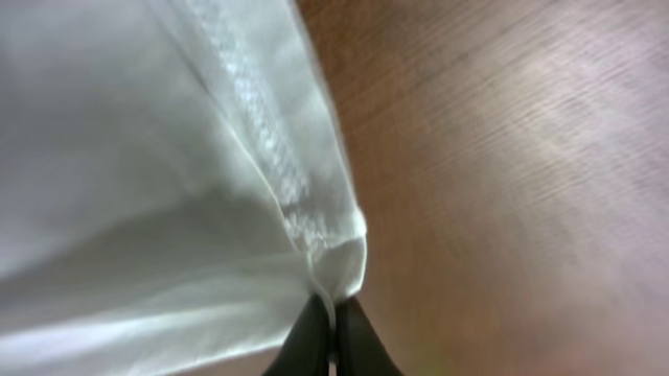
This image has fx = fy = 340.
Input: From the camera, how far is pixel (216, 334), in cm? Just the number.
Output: 13.5
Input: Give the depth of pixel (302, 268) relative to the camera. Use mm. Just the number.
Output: 110
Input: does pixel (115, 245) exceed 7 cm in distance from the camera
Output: yes
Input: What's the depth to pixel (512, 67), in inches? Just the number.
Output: 3.2
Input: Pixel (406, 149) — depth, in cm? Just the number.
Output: 9.2
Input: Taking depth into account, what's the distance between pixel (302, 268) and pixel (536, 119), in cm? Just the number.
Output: 8.0
